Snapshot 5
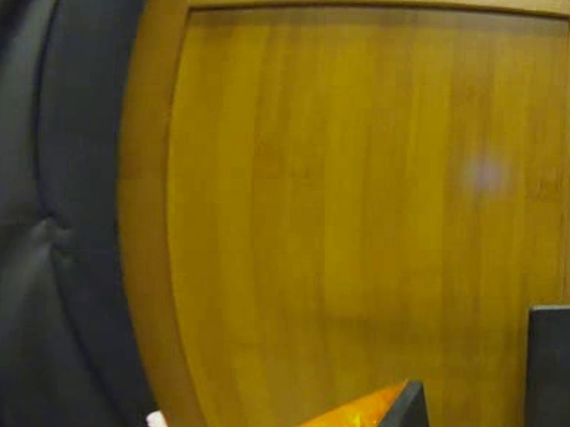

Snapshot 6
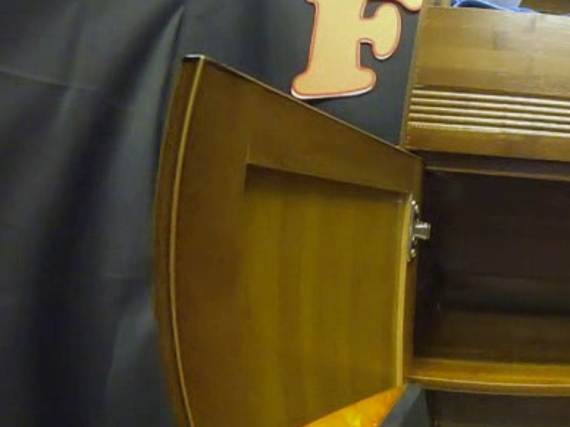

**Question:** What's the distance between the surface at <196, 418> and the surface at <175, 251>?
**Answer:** ~2.5 inches

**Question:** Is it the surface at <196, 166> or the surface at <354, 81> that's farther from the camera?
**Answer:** the surface at <354, 81>

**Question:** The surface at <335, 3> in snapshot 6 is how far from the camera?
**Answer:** Roughly 37.9 inches.

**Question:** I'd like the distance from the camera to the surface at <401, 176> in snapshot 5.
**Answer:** The camera is 8.5 inches from the surface at <401, 176> in snapshot 5.

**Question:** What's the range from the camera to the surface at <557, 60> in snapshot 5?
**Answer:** The camera is 7.3 inches from the surface at <557, 60> in snapshot 5.

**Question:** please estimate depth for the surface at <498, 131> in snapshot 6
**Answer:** I'd estimate 13.8 inches.

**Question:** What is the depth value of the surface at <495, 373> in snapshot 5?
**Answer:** Around 8.5 inches.

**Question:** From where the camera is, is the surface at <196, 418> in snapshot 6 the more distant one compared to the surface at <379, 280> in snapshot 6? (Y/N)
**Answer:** N.

